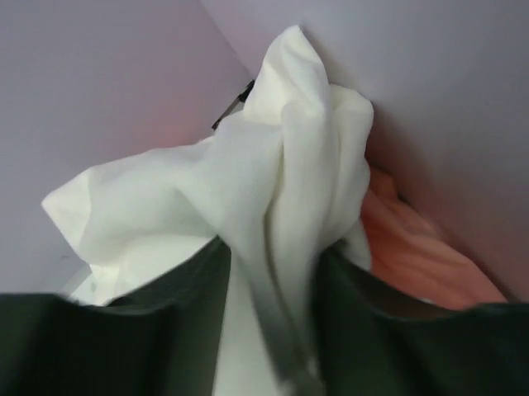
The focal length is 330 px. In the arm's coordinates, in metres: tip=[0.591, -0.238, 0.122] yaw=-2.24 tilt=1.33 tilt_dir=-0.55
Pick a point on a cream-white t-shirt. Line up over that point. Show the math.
Cream-white t-shirt: at (281, 173)
Going straight down, the gripper lands at: (268, 242)
Gap right in the image ≈ 0.019 m
Gap up in the image ≈ 0.018 m
Image right, in the arm's axes = (cos(yaw), sin(yaw)) = (cos(-2.24), sin(-2.24)) = (-0.620, -0.784)
Image up, in the arm's axes = (-sin(yaw), cos(yaw)) = (0.784, -0.620)
Move = gap right * image right + gap up * image up = 0.019 * (-0.620, -0.784) + 0.018 * (0.784, -0.620) = (0.002, -0.026) m
New position = tip + move = (0.591, -0.238) + (0.002, -0.026) = (0.593, -0.264) m
Distance to move = sqrt(0.002^2 + (-0.026)^2) = 0.026 m
Already lined up (within 0.02 m)? 0.026 >= 0.02, so no
